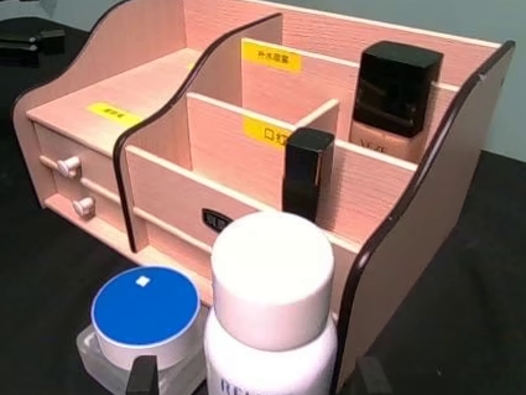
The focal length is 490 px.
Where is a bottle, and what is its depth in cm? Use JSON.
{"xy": [270, 341], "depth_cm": 13.9}
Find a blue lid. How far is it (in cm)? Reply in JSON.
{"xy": [146, 303], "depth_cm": 24.2}
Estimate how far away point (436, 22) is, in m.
0.446
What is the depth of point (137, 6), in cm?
39.9
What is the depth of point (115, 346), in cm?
22.5
